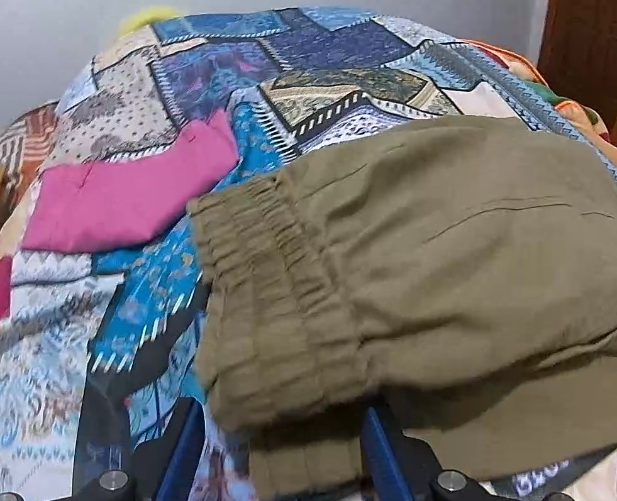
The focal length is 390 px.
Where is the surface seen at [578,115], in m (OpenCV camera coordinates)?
(0.409, -0.221, 0.457)

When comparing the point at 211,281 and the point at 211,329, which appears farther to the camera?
the point at 211,281

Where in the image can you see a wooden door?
(601, 12)

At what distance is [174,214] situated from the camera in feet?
1.133

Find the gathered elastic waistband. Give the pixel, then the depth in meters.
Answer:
[280,307], 0.138 meters

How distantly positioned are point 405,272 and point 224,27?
728 mm

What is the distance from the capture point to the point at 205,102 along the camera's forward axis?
490 mm

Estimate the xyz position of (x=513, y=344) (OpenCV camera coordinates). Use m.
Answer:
(0.067, 0.028, 0.110)

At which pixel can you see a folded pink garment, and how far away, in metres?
[129,194], 0.377 metres

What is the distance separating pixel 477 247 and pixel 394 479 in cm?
8.8

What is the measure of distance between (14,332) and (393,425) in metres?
0.271

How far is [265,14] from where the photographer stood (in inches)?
27.37

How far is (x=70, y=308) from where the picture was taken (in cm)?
25.8

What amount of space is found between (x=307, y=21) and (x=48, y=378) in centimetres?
74.3

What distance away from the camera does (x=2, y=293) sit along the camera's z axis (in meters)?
0.271

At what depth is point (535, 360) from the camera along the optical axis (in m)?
0.111

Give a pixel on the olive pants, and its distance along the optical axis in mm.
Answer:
(456, 257), 129 mm

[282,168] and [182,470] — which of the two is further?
[282,168]

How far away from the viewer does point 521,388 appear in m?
0.111

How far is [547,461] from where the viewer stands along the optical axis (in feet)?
0.325

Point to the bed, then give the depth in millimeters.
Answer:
(48, 383), 208 millimeters

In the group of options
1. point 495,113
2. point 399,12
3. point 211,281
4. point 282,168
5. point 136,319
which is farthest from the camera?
point 399,12
